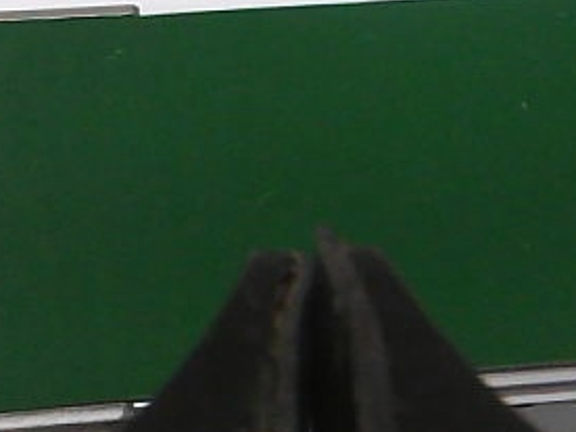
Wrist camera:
Q: What's the spatial distance between the green belt located at (472, 170) and point (566, 49)?
A: 0.068 m
Q: depth of the green belt located at (472, 170)
A: 0.332 m
Q: Give me the range from the camera to point (334, 30).
A: 0.368 m
